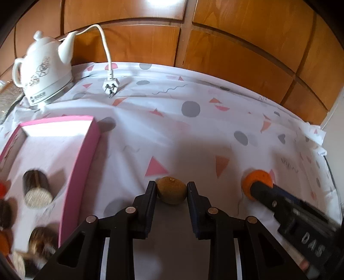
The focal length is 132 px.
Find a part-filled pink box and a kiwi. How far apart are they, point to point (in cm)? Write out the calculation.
Part-filled pink box: pixel (86, 155), depth ≈ 11.4 cm
Kiwi: pixel (171, 190), depth ≈ 10.5 cm
Difference in the image plane ≈ 9.0 cm
Depth difference = 11.4 - 10.5 = 0.9 cm
Total distance = √(difference in the image plane² + depth difference²) = √(9.0² + 0.9²) = 9.0 cm
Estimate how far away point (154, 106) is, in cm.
20.3
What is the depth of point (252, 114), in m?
0.214
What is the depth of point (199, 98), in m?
0.248
